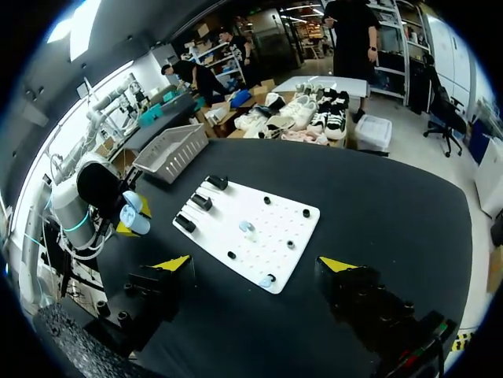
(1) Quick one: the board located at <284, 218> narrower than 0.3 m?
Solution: Yes
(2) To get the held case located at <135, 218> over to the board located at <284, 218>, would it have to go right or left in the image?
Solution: Right
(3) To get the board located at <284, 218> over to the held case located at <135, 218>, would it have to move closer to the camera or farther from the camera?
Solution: Closer
